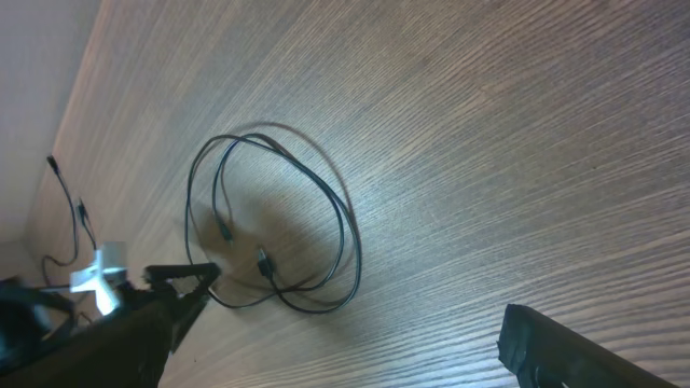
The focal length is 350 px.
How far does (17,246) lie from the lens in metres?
0.830

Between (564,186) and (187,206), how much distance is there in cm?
40.2

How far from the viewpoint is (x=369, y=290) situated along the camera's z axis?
0.322 metres

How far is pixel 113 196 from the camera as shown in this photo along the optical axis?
21.21 inches

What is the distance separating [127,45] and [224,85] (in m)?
0.176

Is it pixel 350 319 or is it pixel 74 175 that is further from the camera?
pixel 74 175

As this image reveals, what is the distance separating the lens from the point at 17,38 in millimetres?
432

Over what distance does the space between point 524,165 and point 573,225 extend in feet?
0.160

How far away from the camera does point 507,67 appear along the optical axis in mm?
221

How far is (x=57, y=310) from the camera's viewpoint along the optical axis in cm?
31.6

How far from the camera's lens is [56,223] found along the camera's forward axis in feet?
2.277

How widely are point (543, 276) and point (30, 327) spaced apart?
404 millimetres

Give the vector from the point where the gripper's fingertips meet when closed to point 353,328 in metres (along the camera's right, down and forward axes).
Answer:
(0.011, 0.098, 0.248)

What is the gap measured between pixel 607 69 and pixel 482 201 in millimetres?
105

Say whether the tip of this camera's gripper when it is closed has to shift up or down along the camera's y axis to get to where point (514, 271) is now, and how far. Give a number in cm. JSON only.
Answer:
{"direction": "down", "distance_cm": 2.1}

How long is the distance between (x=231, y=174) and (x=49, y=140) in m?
0.453

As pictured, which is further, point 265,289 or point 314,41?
point 265,289

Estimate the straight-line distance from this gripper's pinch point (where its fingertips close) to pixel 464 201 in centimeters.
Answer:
18.7

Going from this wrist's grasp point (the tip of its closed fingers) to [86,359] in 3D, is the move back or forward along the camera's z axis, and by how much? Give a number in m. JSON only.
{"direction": "back", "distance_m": 0.031}

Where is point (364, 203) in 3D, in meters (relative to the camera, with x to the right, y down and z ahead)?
(0.020, 0.009, 0.301)

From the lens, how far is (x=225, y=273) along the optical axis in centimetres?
43.1

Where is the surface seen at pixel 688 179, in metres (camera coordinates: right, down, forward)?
(0.189, -0.007, 0.189)

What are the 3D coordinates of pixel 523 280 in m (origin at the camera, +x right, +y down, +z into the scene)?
(0.129, 0.062, 0.247)

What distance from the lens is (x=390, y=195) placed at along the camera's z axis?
0.286 metres

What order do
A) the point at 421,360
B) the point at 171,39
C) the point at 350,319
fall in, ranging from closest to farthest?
the point at 421,360 → the point at 350,319 → the point at 171,39

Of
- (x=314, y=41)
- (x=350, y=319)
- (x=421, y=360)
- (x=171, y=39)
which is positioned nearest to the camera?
(x=314, y=41)
